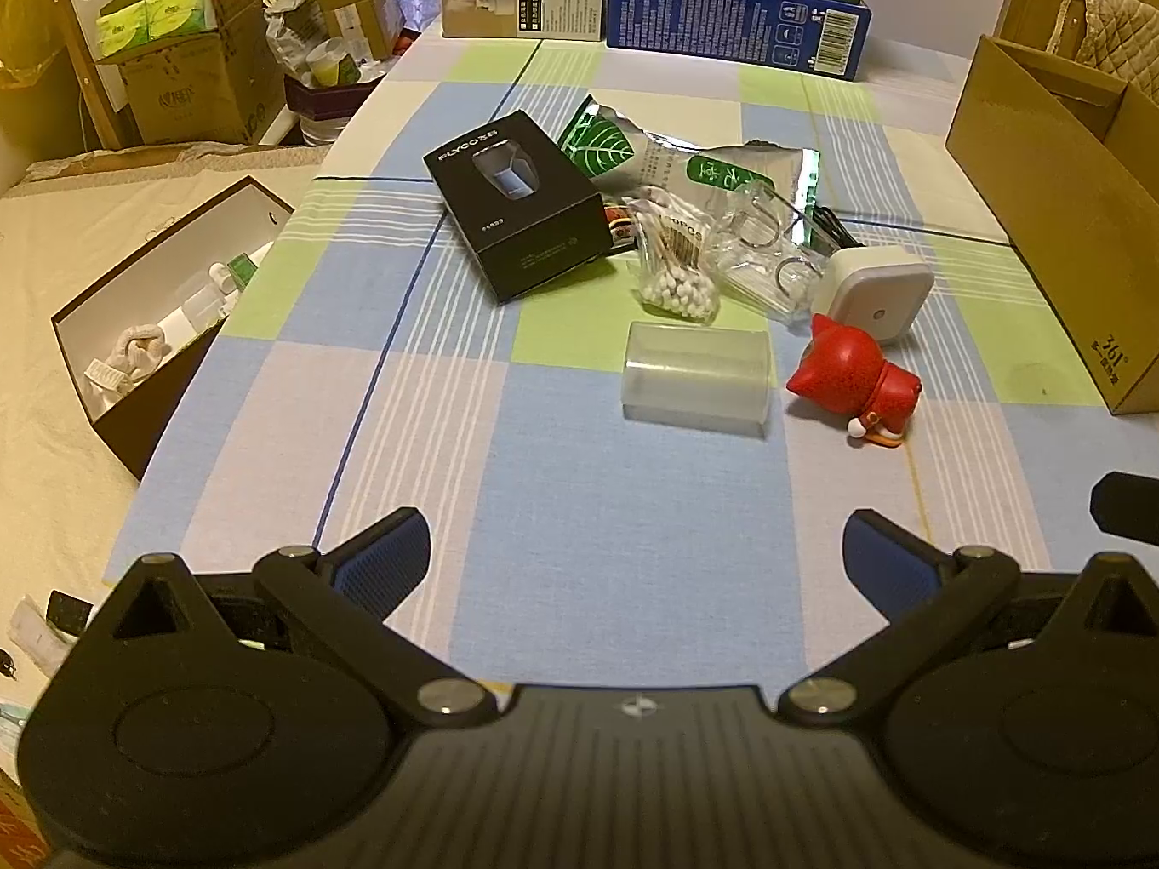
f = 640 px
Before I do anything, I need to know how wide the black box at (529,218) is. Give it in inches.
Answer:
about 3 inches
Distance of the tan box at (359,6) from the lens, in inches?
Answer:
about 37 inches
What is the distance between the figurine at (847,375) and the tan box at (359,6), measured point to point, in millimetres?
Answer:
about 1106 millimetres
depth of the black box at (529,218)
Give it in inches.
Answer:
about 14 inches
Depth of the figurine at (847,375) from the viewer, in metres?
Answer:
about 0.31 metres
